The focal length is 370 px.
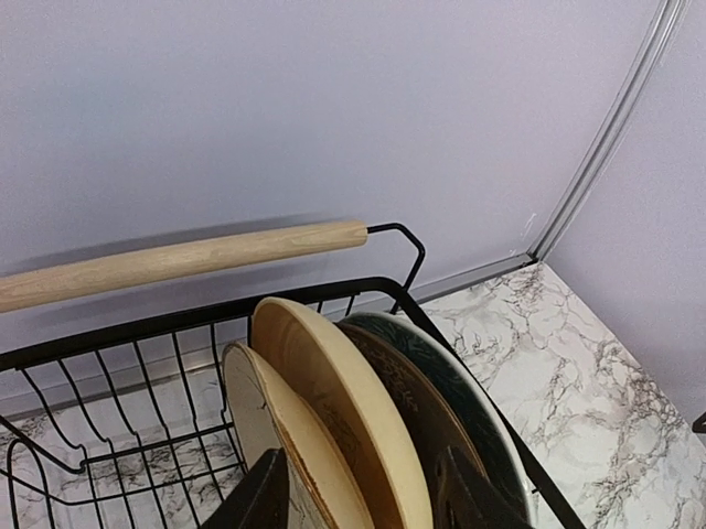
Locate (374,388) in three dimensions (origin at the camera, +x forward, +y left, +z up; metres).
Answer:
(0.143, -0.006, -0.046)

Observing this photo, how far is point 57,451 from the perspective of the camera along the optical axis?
0.235 m

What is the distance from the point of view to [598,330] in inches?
22.42

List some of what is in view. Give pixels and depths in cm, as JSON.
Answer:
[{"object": "rack", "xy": [145, 332], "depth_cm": 20.4}]

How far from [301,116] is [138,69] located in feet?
0.406

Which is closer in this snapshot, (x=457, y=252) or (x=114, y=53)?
(x=114, y=53)

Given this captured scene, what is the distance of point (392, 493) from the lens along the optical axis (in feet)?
0.395

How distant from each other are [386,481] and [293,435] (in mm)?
39

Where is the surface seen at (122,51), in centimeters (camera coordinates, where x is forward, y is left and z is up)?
(16.0, 13.7, 12.8)

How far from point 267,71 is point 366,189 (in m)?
0.155

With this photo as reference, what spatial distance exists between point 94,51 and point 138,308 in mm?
213

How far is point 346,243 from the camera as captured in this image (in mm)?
245

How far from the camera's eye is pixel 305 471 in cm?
12.3

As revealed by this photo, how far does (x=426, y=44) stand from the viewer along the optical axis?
0.870 feet

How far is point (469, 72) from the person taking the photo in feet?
1.012

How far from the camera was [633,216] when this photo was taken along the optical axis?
539 mm

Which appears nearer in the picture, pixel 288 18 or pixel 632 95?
pixel 288 18

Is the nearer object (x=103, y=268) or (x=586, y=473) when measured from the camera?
(x=103, y=268)
